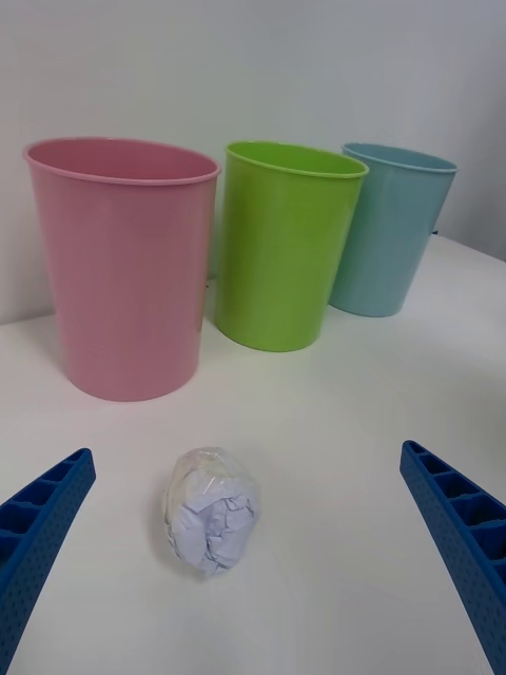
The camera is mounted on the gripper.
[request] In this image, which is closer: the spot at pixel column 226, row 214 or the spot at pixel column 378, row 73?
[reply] The spot at pixel column 226, row 214 is closer to the camera.
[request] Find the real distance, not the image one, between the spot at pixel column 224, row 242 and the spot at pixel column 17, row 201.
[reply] Roughly 23.4 centimeters.
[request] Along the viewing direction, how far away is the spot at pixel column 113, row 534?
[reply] It's about 30.5 centimeters away.
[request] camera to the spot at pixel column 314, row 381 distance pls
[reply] Maybe 49.0 centimeters.
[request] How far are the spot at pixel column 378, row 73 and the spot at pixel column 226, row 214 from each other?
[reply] Approximately 43.9 centimeters.
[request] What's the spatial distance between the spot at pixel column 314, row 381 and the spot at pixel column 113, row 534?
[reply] Best guess: 27.3 centimeters.
